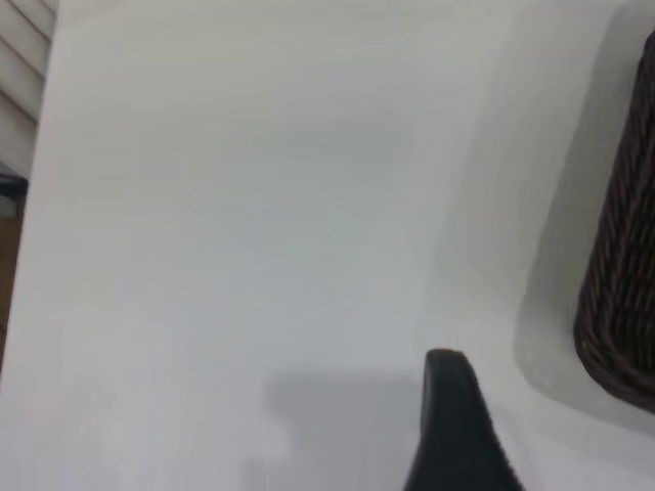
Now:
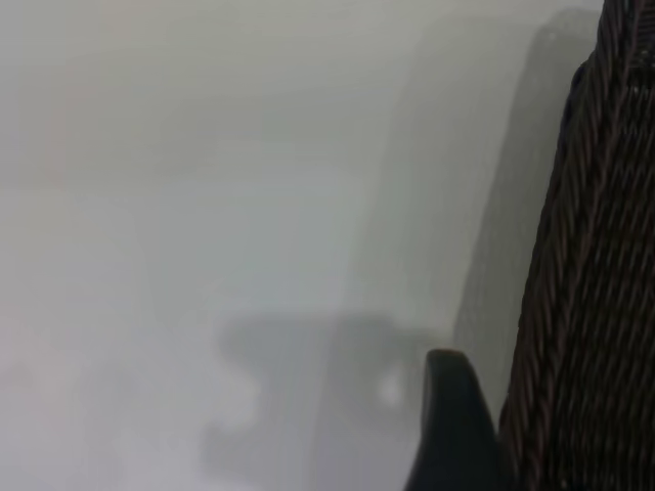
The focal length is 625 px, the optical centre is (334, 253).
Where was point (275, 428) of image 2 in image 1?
[392, 314]
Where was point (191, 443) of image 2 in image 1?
[324, 322]
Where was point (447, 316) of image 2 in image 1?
[539, 233]
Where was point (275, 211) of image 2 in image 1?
[397, 145]
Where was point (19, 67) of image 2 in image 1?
[199, 30]
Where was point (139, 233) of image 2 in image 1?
[287, 159]
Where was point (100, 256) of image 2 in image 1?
[257, 175]
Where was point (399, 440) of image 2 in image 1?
[495, 329]
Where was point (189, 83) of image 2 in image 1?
[331, 44]
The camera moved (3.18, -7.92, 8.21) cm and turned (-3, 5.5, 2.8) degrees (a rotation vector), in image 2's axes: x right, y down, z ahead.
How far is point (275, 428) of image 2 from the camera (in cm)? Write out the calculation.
Same point in image 1: (392, 314)
Lens distortion: small
Corrected for the turn = (392, 314) rotated by (3, -5.5, -2.8) degrees = (334, 279)
Shift in y = 279 − 428 = -149 px
Pixels from centre = 279 − 253 = 26 px
Depth = (focal length × move down − pixels from centre × move ahead) ÷ shift = (625 × (-7.92) − 26 × 8.21) ÷ (-149) = (-4950 − 213.46) ÷ (-149) = -5163.46 ÷ (-149) = 34.7 cm
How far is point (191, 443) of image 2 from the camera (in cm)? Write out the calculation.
Same point in image 1: (324, 322)
Lens distortion: small
Corrected for the turn = (324, 322) rotated by (3, -5.5, -2.8) degrees = (266, 291)
Shift in y = 291 − 443 = -152 px
Pixels from centre = 291 − 253 = 38 px
Depth = (focal length × move down − pixels from centre × move ahead) ÷ shift = (625 × (-7.92) − 38 × 8.21) ÷ (-152) = (-4950 − 311.98) ÷ (-152) = -5261.98 ÷ (-152) = 34.6 cm
